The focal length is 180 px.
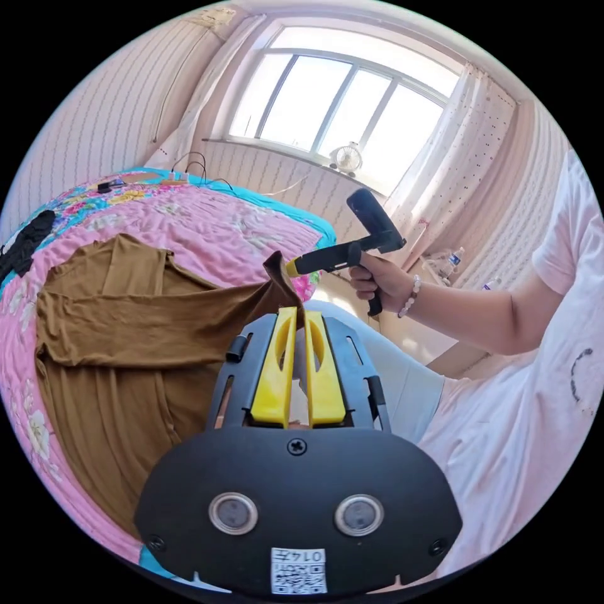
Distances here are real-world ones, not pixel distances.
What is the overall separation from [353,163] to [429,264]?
0.941 meters

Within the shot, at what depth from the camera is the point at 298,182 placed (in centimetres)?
121.8

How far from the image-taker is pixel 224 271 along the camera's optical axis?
0.344 meters

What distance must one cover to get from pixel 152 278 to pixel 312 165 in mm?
1409

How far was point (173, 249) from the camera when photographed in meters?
0.327

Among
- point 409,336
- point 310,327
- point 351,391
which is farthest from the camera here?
point 409,336

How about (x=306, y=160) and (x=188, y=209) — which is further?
(x=306, y=160)

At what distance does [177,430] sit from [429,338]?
1020mm

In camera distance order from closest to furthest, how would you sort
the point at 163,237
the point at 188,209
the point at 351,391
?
the point at 351,391 < the point at 163,237 < the point at 188,209

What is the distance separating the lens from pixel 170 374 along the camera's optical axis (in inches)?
7.01

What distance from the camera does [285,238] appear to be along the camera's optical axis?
0.563 m

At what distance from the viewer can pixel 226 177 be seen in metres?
1.283

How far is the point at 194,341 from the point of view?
0.220 meters

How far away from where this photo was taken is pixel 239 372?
7.4 centimetres

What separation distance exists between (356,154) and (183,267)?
1.460m

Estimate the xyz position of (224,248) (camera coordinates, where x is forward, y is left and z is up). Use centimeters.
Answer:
(39.9, 19.7, 15.1)

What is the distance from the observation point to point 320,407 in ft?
0.207

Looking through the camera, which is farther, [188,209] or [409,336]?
[409,336]

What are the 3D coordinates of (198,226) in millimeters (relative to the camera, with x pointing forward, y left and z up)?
(447, 321, 251)

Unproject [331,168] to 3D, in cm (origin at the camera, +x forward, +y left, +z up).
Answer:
(108.7, -21.0, 106.8)

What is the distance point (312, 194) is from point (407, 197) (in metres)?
0.728

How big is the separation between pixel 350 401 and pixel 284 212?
884mm
